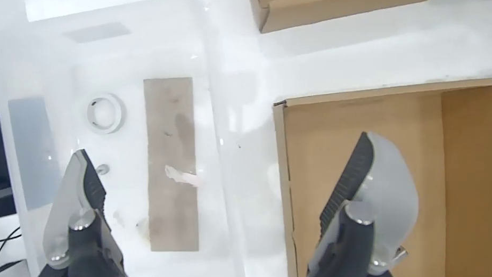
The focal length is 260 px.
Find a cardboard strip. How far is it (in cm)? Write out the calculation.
Position in the image: (173, 196)
Edge pixels: (168, 78), (174, 250)
Size in the image = sqrt((174 - 168)**2 + (250 - 78)**2) = 172 px
Real size ~ 21.6 cm
Distance = focal length * real size / size in the image = 260 * 21.6 / 172 = 32.7 cm
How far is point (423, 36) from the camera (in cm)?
29.6
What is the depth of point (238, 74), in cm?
30.5
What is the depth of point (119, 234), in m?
0.32
